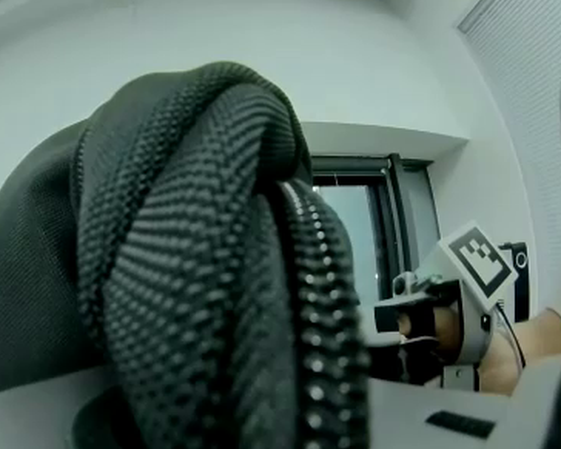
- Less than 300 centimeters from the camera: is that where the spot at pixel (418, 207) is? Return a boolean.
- True
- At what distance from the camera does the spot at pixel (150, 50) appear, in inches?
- 33.5 inches.
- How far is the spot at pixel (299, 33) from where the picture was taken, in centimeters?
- 106.5 centimeters.
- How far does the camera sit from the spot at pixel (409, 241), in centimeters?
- 122.9 centimeters.
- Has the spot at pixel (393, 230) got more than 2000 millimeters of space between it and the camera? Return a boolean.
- False
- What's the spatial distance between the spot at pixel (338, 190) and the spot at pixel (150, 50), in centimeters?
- 121.2 centimeters.
